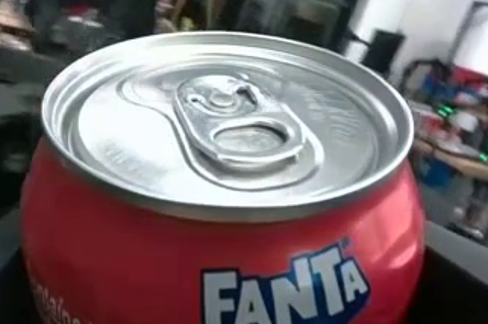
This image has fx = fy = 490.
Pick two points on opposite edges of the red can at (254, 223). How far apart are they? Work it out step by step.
Physical span ≈ 5.7 cm
Opposite edges: (23, 223), (423, 223)
Span in the image = 423 - 23 = 400 px
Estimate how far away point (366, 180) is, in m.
0.060
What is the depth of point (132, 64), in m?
0.084
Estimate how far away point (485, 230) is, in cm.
328.5
